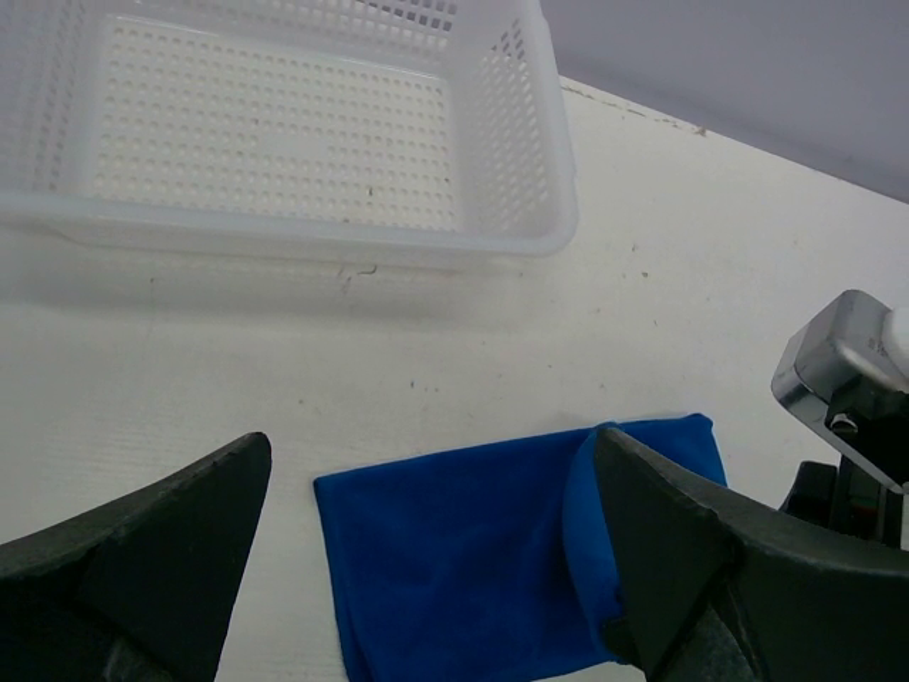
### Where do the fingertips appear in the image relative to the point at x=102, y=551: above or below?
above

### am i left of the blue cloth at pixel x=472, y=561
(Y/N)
Y

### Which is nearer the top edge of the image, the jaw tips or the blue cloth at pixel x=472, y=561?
the jaw tips

